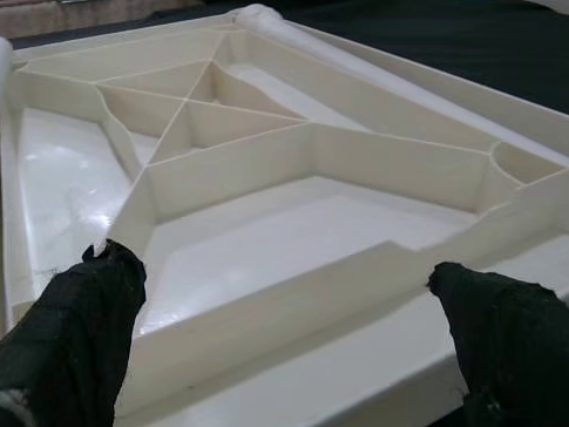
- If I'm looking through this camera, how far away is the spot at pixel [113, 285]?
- 86 mm.
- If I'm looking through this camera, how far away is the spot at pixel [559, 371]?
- 68 mm.
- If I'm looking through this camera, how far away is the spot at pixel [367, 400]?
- 129 mm.
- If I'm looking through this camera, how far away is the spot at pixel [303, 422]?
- 125 mm.
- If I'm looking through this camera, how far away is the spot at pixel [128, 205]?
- 197 mm.
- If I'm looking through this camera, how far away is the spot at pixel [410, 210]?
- 230 mm.
